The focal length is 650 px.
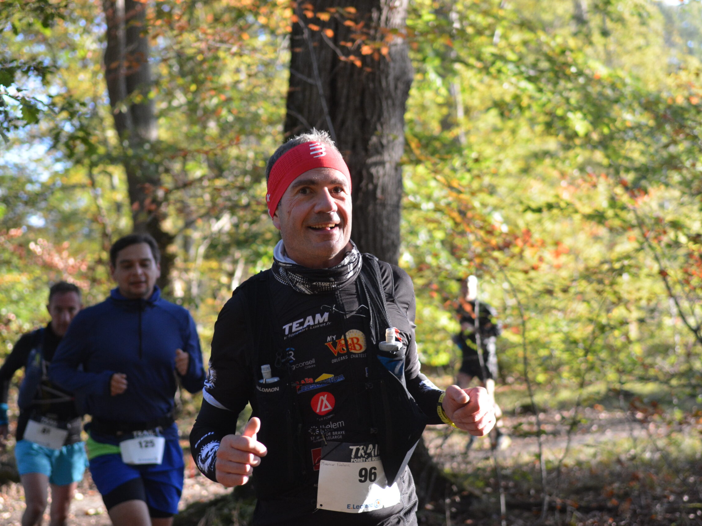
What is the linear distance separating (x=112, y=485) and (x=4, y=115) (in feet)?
6.90

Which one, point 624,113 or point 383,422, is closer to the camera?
point 383,422

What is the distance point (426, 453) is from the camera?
5.26m

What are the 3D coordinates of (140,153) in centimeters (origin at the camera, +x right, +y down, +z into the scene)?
(-254, -132, 787)

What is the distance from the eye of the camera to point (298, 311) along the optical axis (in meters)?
2.12

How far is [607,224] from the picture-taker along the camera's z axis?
6.10 m

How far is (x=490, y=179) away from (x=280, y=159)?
339 inches

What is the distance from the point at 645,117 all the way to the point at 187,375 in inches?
207

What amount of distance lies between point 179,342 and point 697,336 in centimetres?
369

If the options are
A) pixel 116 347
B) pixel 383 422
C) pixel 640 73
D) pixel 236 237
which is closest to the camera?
pixel 383 422

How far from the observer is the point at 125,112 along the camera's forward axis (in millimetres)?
9747

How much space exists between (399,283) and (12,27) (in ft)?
9.45

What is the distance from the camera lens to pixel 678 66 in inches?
249

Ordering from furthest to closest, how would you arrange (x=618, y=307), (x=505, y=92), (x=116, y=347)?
1. (x=505, y=92)
2. (x=618, y=307)
3. (x=116, y=347)

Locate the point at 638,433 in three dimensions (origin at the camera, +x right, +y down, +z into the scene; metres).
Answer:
(4.33, 2.56, 9.68)

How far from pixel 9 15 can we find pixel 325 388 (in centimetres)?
315

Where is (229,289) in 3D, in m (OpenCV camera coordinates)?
(-1.84, 0.40, 9.83)

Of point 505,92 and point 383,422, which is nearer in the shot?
point 383,422

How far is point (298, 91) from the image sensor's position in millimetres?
5082

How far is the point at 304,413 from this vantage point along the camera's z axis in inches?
80.9

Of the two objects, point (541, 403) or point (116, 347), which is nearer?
point (116, 347)

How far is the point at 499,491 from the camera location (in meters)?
5.15

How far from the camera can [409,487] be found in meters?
2.23
